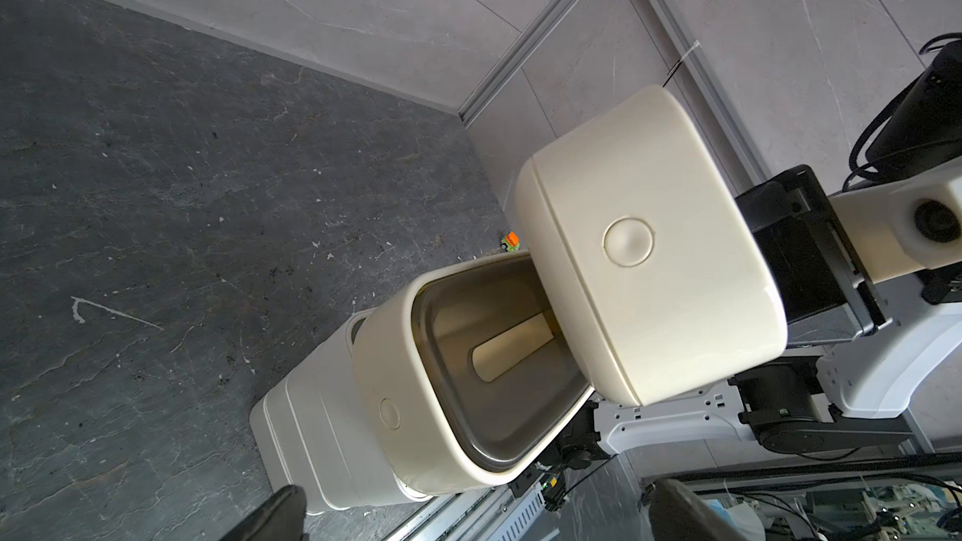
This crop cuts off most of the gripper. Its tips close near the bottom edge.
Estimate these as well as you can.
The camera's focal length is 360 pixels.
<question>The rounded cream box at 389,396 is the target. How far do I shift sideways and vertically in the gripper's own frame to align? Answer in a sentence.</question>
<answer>To line the gripper up with the rounded cream box at 389,396 in its own frame, it should move 1.9 in left and 1.6 in down.</answer>
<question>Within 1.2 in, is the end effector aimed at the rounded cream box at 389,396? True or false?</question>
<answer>false</answer>
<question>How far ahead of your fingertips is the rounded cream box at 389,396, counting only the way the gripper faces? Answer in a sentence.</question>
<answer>The gripper's remaining advance to be level with the rounded cream box at 389,396 is 3.4 in.</answer>
